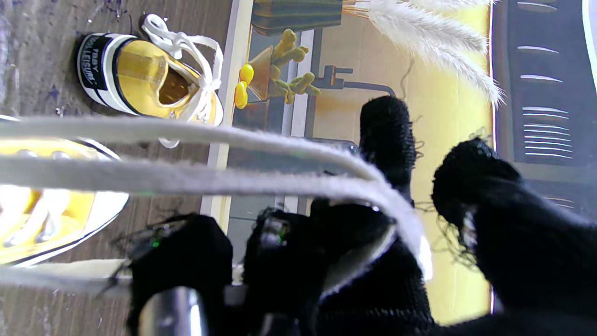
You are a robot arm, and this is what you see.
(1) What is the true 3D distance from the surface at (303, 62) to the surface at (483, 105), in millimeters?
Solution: 358 millimeters
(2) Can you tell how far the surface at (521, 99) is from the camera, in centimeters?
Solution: 47.7 centimeters
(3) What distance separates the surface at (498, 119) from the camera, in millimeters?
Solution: 480 millimeters
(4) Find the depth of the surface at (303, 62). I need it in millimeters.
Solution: 519 millimeters
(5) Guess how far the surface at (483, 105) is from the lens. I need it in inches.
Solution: 19.0 inches
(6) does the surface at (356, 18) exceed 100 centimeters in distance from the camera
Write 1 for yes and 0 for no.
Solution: 0
